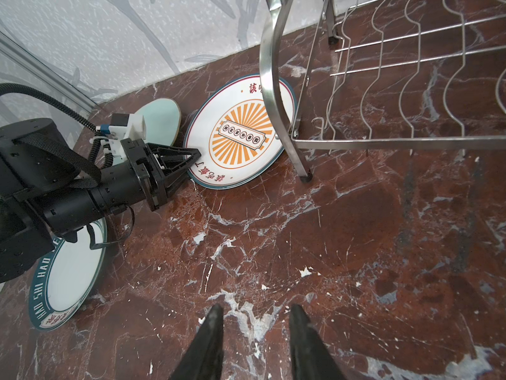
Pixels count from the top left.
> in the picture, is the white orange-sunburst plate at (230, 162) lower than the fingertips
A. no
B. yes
A
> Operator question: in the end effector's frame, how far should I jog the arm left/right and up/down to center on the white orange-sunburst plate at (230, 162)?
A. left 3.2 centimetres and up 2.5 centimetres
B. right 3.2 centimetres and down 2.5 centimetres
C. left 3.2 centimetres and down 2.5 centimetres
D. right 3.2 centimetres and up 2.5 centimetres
C
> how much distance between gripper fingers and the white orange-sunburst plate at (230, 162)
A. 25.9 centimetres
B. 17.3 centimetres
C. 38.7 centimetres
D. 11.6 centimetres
A
